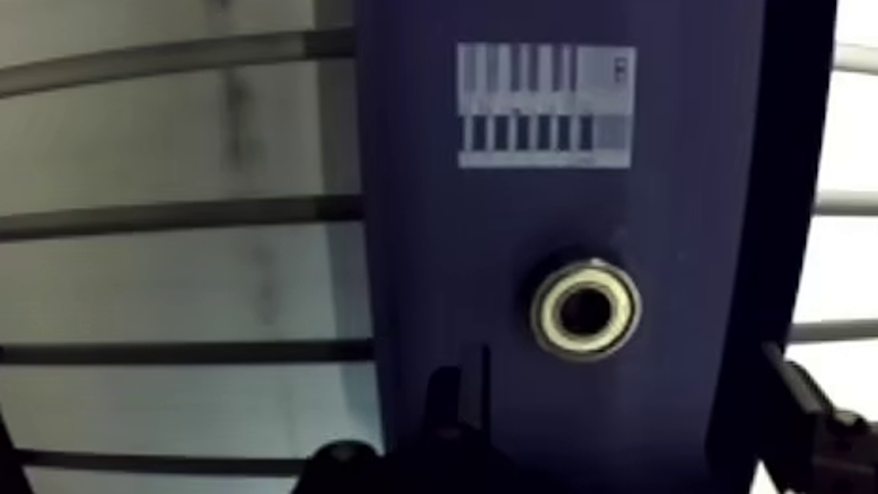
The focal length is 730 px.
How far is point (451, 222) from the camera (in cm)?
21.4
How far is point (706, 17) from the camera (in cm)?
19.1
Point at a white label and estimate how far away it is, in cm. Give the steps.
Location: (542, 91)
Edges: (458, 105), (632, 105)
Size in the image = 632 - 458 = 174 px
Real size ≈ 5.0 cm
Depth = focal length · real size / size in the image = 730 · 5.0 / 174 = 21.0 cm
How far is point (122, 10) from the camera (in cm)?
18.3
